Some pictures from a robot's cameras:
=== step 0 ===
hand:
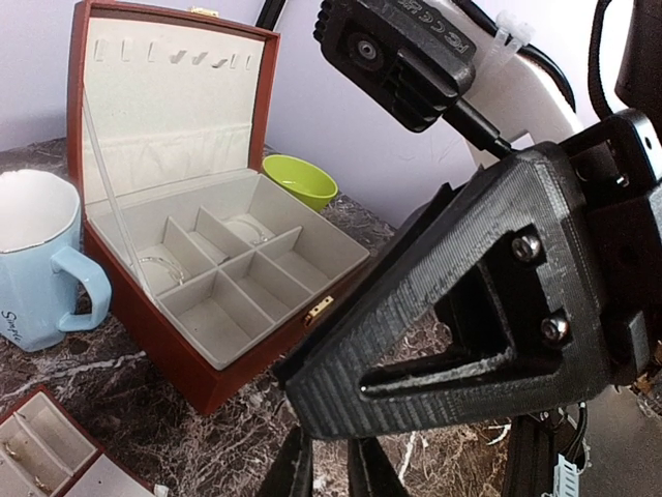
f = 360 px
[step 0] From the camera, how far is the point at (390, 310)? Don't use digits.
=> seventy-two millimetres
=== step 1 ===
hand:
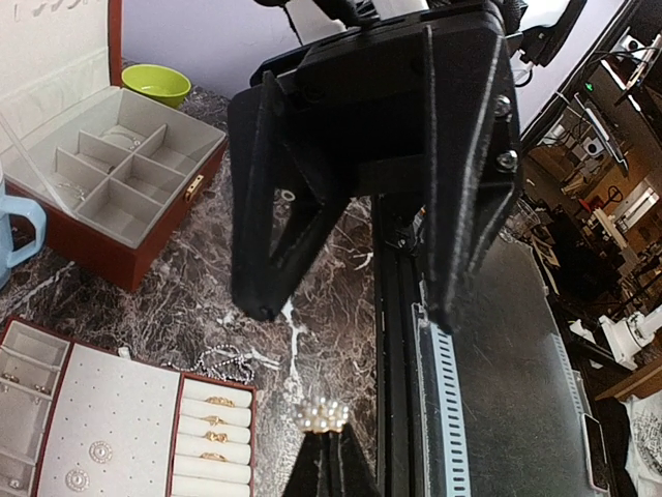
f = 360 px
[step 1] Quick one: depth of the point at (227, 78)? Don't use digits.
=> six hundred seventy-four millimetres
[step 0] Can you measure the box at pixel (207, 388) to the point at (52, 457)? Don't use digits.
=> one hundred ten millimetres
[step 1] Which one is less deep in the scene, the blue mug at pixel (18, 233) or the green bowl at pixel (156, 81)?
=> the blue mug
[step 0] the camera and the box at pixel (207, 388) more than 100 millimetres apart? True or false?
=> true
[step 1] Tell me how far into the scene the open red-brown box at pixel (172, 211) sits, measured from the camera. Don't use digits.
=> three hundred twenty-five millimetres
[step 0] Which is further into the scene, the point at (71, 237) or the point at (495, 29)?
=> the point at (71, 237)
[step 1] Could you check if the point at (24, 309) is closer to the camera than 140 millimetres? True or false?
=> false
